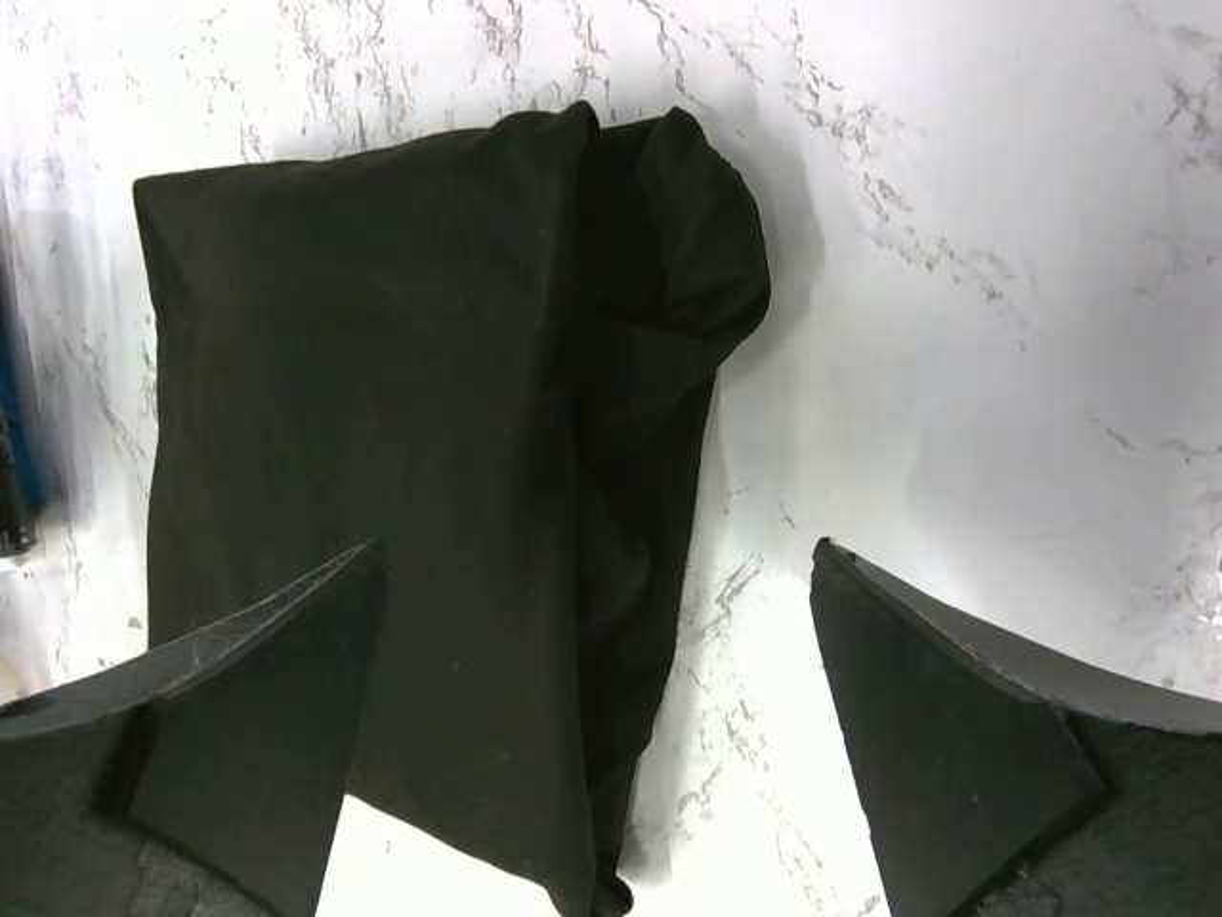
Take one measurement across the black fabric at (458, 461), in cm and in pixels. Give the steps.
Physical span ≈ 20.2 cm
Endpoints: (448, 135), (472, 852)
Apparent span = √((472 − 448)² + (852 − 135)²) = 717 px
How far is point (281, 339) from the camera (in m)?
0.228
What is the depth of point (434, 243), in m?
0.192
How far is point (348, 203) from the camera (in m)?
0.208
